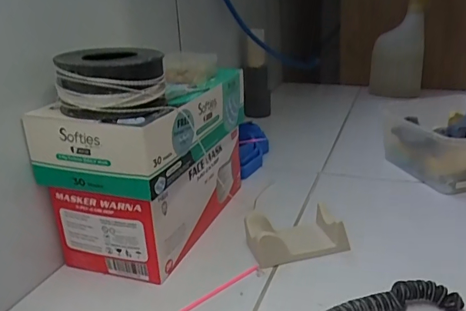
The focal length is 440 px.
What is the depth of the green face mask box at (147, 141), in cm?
42.9
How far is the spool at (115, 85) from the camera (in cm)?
34.8
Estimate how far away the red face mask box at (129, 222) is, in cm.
46.5
